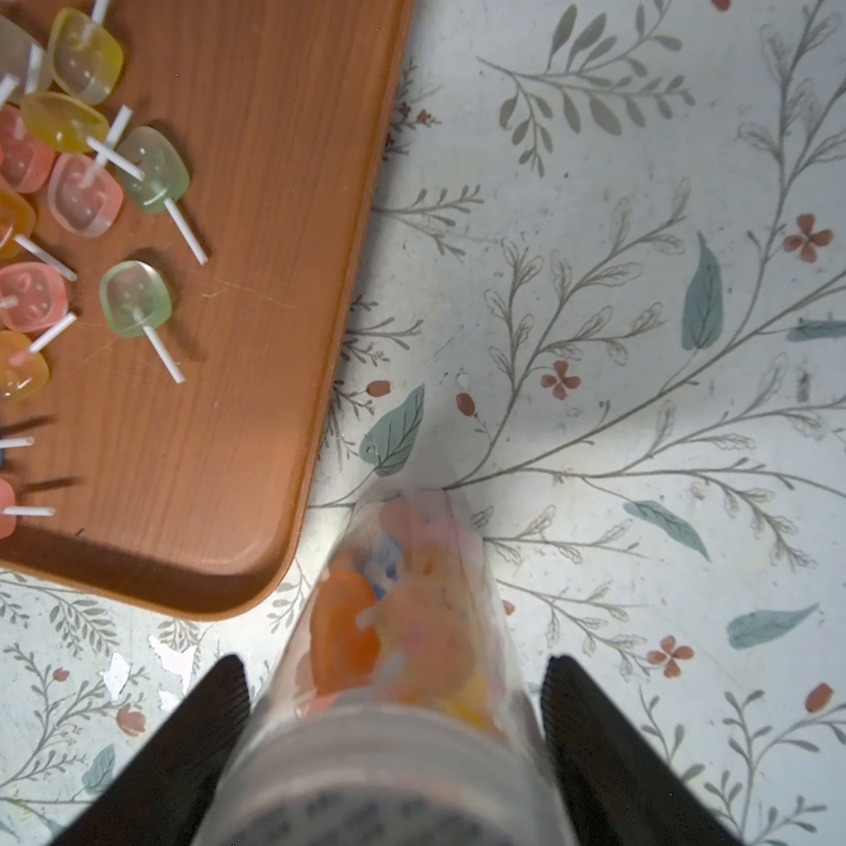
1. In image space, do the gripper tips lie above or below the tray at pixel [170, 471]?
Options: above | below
below
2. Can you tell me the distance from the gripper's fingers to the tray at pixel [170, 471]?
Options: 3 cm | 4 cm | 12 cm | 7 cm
12 cm
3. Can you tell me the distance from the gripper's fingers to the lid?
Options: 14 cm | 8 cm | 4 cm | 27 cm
4 cm
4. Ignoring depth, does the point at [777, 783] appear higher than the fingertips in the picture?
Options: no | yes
no
